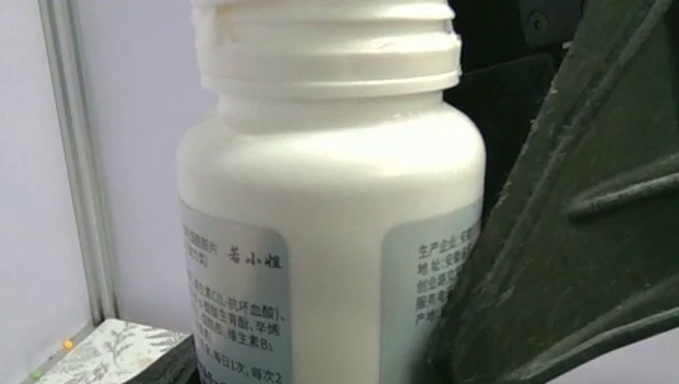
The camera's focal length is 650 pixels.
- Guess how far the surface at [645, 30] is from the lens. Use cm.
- Maybe 10.0 cm.
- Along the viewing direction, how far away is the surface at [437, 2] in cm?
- 9.2 cm.
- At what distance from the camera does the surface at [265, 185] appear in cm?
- Roughly 8.6 cm.
